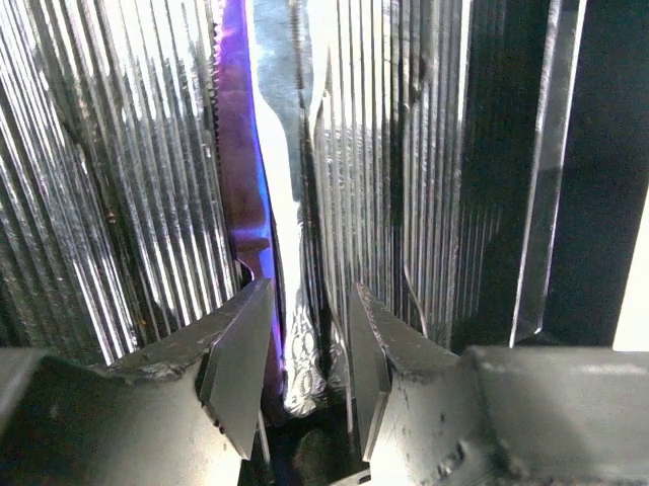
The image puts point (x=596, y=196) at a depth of 219 mm.
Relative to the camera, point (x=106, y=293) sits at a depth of 163 mm.
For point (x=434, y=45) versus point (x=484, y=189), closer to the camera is point (x=434, y=45).
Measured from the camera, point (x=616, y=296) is 221 mm away.
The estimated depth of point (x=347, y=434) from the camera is 212 mm.
